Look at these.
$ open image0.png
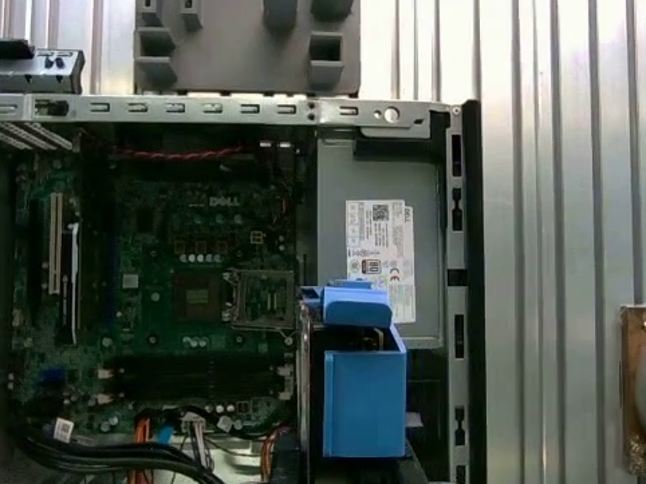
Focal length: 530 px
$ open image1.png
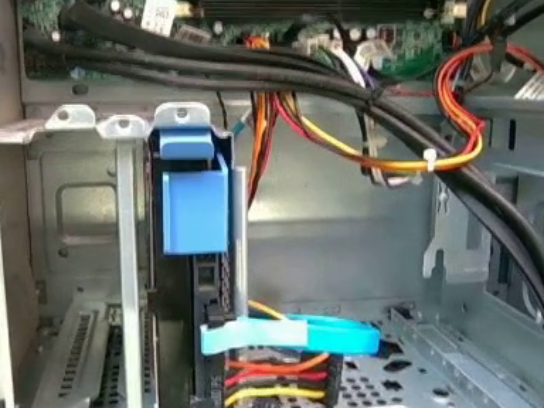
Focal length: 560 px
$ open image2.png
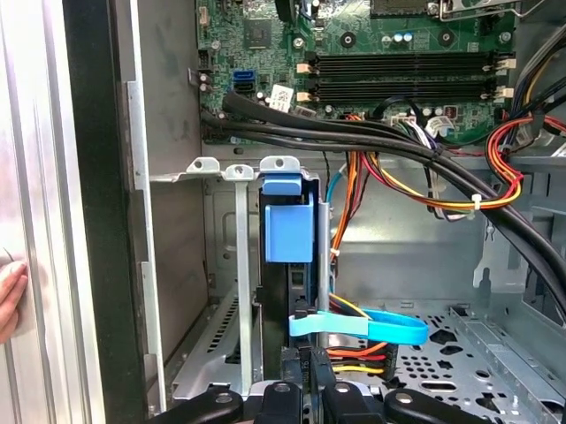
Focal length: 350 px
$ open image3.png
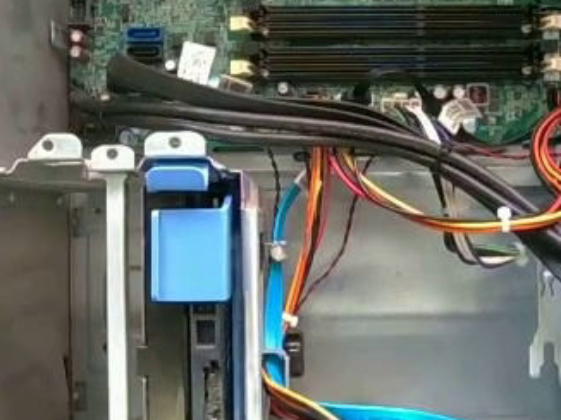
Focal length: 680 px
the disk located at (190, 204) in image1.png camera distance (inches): 7.0
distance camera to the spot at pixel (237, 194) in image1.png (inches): 7.5
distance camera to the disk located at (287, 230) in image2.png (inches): 6.2
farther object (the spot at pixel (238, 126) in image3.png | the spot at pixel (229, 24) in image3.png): spot at pixel (229, 24) in image3.png
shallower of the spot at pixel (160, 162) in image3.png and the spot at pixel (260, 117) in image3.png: spot at pixel (160, 162) in image3.png
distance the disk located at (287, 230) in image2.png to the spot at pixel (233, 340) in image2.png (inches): 4.6
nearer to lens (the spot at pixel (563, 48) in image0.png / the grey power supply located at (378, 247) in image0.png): grey power supply located at (378, 247) in image0.png
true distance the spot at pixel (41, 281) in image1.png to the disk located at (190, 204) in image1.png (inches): 7.3
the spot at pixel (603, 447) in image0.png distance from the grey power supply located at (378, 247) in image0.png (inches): 13.7
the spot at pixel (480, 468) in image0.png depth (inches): 12.6
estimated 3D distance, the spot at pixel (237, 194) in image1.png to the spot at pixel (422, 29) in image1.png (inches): 7.8
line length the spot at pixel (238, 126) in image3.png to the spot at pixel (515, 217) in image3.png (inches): 4.3
